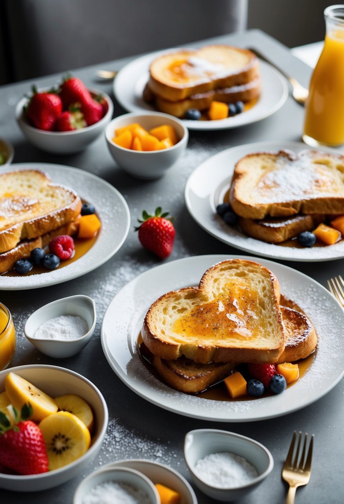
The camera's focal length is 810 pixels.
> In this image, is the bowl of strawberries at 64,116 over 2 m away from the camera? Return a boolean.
False
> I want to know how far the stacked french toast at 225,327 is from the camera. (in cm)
It's roughly 78.6 cm from the lens.
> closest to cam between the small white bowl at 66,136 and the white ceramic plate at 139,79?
It's the small white bowl.
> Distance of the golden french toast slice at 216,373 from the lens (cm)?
The depth is 76.7 cm.
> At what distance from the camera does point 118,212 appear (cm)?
Roughly 96.1 cm.
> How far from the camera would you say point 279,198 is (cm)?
Roughly 95.6 cm.
